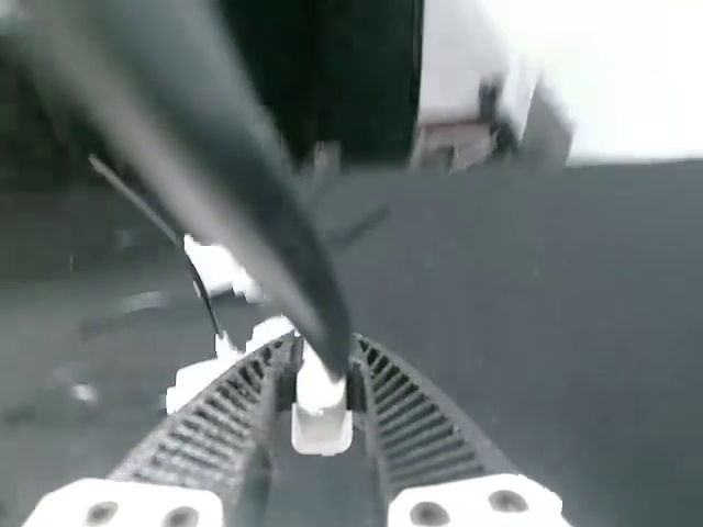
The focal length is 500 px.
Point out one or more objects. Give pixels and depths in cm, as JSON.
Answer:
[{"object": "small white plug", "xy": [322, 415], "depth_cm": 11.7}]

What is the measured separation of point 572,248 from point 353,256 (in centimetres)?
16.8

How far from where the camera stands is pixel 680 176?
0.420m

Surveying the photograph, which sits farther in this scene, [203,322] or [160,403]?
[203,322]

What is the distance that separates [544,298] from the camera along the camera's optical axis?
354 mm

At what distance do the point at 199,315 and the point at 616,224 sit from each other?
13.02 inches

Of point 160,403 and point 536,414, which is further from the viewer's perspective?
point 160,403

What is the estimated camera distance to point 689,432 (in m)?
0.282

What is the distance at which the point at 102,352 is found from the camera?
364 mm

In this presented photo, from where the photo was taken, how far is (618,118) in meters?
0.917

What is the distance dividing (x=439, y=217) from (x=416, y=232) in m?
0.025

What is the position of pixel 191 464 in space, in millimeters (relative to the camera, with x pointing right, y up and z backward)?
(-25, -34, -82)

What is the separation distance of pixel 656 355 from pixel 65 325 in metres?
0.418

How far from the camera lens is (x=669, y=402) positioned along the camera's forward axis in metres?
0.295

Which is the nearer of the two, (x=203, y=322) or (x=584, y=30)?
(x=203, y=322)

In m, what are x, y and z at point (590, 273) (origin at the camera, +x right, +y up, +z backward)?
(0.178, -0.013, -0.364)

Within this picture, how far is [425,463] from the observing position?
0.083m

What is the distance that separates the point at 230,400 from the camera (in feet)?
0.319
